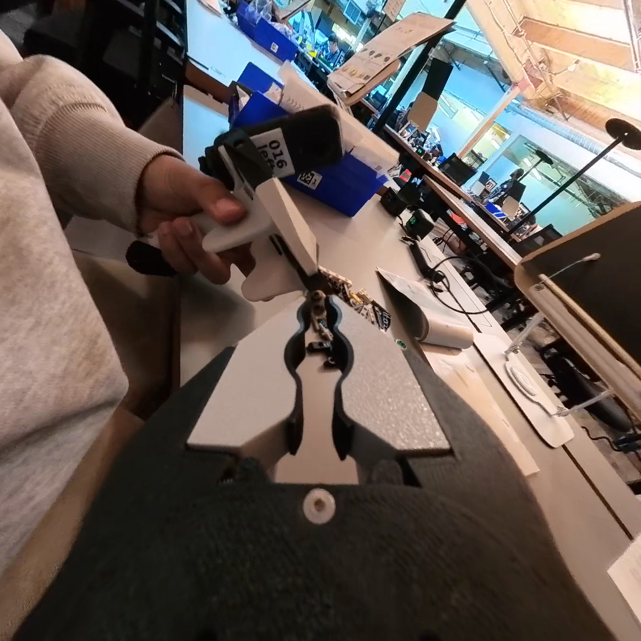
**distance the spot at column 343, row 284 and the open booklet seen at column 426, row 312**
Looks like 134mm.

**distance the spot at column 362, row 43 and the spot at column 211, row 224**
Looks like 6719mm.

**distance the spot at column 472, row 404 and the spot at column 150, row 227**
Looks like 423mm.

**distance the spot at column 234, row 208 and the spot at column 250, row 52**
Looks like 1445mm.

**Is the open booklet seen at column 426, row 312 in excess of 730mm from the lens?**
No

